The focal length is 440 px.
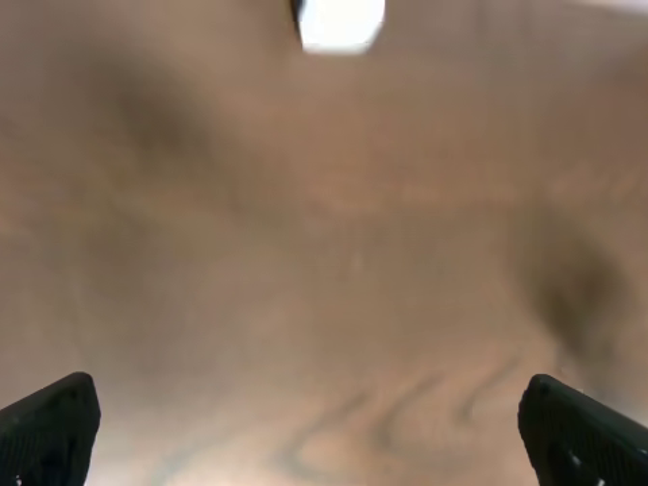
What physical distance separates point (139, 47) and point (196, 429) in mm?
364

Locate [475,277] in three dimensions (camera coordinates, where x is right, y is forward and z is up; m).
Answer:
(0.176, 0.516, -0.040)

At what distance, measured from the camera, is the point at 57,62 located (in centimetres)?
39.1

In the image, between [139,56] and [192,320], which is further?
[139,56]

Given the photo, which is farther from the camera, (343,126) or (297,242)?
(343,126)

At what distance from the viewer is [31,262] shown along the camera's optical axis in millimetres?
346

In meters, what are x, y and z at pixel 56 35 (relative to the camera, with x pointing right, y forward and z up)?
(-0.251, 0.396, 0.194)

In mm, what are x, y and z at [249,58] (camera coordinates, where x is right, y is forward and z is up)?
(-81, 469, 199)

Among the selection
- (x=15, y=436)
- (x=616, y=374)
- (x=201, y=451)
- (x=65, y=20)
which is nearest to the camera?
(x=15, y=436)

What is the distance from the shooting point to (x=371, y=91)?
0.52 m

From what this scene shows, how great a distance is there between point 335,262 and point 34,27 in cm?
36.0

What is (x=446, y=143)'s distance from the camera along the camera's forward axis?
0.55 meters

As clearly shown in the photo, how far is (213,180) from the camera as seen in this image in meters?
0.42

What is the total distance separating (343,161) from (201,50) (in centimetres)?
18.8

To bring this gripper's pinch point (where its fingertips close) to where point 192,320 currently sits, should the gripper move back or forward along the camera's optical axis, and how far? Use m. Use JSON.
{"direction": "forward", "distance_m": 0.289}

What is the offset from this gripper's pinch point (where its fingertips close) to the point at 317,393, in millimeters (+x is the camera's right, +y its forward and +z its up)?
(-1, 317, -108)

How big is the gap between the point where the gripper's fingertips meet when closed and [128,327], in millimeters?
314

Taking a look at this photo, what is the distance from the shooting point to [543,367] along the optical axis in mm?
523

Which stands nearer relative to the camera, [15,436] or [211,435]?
[15,436]

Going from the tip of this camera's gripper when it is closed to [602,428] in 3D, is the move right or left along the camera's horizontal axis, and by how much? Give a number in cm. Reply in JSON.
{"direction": "right", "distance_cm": 4.9}

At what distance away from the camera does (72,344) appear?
1.128 ft

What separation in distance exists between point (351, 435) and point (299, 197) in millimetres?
238

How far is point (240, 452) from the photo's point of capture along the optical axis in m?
0.38

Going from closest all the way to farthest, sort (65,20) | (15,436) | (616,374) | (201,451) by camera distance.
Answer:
(15,436) → (201,451) → (65,20) → (616,374)

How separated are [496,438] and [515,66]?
1.625ft

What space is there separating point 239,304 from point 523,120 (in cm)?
46.7

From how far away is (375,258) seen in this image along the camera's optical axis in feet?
1.54
